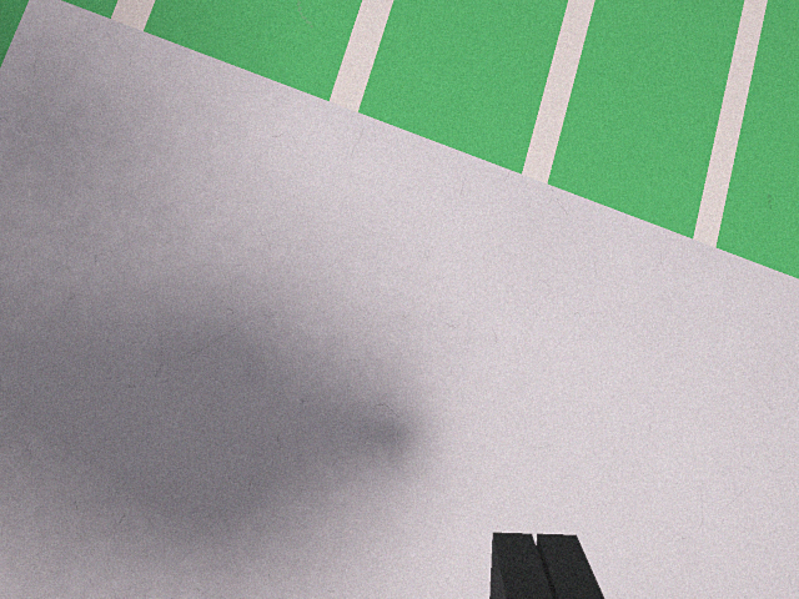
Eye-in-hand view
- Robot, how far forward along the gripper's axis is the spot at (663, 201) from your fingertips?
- 9.0 centimeters
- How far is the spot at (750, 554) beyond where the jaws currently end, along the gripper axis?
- 6.7 centimeters
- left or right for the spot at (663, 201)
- right
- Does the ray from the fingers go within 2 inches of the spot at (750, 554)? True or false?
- false
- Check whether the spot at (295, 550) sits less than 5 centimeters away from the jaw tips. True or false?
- false
